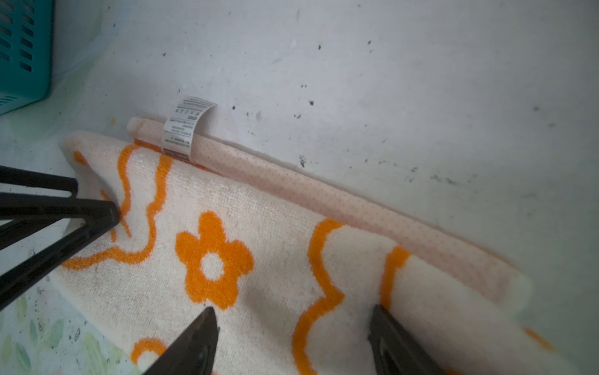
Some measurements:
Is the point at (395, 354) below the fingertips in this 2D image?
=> Yes
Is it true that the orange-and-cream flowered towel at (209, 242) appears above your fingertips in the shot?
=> Yes
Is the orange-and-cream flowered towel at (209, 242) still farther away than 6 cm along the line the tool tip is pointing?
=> No
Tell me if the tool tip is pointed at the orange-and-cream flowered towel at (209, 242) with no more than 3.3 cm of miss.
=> No
